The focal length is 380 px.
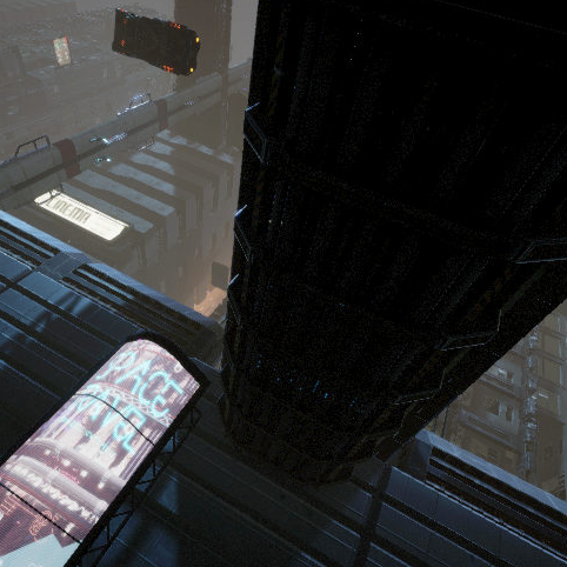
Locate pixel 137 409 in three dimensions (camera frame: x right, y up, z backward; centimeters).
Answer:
(-373, -322, -907)

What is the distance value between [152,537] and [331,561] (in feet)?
12.5

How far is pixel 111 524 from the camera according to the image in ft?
24.3

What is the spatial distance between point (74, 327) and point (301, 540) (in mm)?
8157

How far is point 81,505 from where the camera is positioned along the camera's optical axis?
7.54 metres

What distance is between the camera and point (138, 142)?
27.9 metres

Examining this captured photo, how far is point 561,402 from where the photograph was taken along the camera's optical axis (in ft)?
91.7

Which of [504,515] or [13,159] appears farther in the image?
[13,159]

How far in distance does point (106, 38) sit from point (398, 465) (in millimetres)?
87072

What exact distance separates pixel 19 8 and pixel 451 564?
347 ft

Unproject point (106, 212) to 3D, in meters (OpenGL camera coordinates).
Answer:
(-15.13, 5.93, -31.63)

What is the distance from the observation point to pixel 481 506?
9540 mm

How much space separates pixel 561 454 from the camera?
2552 centimetres

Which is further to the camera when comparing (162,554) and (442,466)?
(442,466)

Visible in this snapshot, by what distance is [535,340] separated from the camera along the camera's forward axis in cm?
2914

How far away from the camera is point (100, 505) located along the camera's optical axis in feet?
25.0

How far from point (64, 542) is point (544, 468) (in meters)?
30.6

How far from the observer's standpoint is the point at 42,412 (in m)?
8.56

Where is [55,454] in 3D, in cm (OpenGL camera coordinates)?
(-531, -400, -814)

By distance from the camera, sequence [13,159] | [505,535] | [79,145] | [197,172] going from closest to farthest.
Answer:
[505,535] → [13,159] → [79,145] → [197,172]

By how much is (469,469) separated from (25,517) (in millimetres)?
10900

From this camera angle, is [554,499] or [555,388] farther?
[555,388]

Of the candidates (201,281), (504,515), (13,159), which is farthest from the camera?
(201,281)
